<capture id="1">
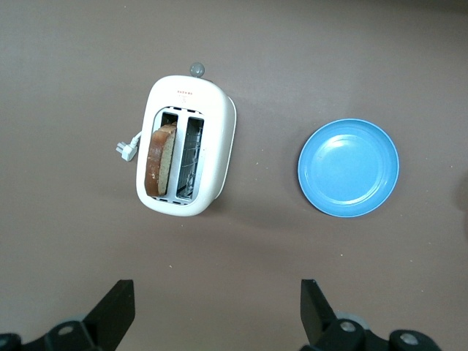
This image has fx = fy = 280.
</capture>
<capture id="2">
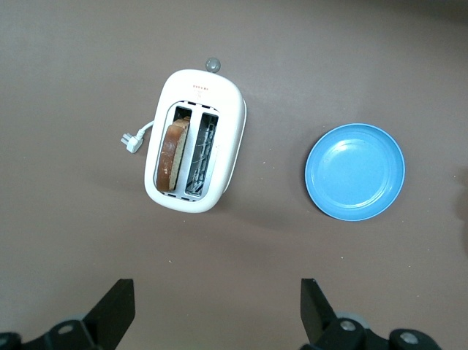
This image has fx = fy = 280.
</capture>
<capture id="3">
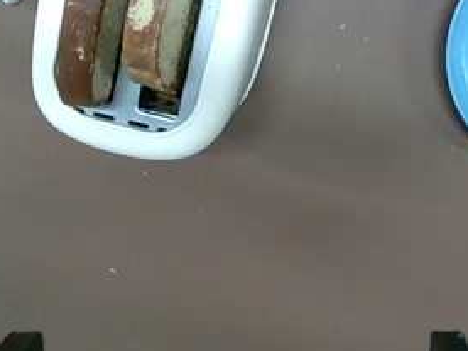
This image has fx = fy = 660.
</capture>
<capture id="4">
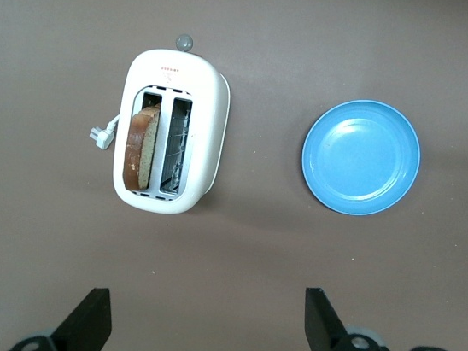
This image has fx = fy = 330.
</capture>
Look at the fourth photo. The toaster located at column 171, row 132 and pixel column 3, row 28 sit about 42.0 centimetres from each other.
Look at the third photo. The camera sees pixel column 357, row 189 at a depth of 57.1 centimetres.
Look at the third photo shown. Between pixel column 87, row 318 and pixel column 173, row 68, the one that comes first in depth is pixel column 173, row 68.
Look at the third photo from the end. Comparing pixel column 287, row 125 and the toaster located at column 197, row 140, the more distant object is pixel column 287, row 125.
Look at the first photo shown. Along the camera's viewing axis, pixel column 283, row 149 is 58.9 centimetres out.
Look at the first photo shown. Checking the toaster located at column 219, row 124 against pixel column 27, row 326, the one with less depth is the toaster located at column 219, row 124.
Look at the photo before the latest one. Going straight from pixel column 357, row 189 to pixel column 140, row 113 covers 23.9 centimetres.
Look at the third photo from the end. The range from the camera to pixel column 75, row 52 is 57.9 centimetres.
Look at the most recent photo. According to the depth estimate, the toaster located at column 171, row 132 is 44.9 centimetres from the camera.
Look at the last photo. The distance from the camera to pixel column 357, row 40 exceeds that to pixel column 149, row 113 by 14.6 centimetres.
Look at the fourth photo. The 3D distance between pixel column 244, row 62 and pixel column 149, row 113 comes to 23.7 centimetres.
